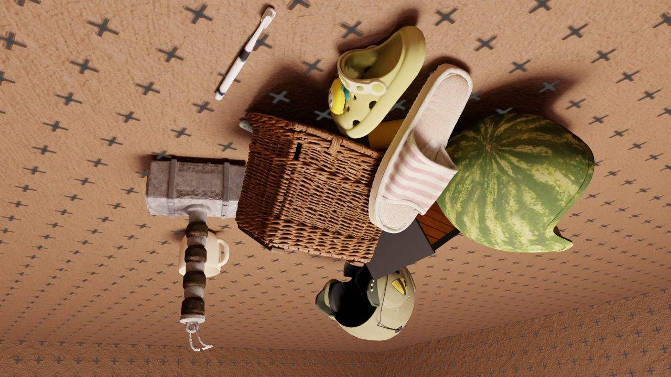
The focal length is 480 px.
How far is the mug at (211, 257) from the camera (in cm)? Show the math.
Endpoints: (179, 254), (229, 254)
True span ≈ 12.1 cm
Apparent span = 229 - 179 = 50 px
Depth = focal length · true span / apparent span = 480 · 12.1 / 50 = 116.2 cm
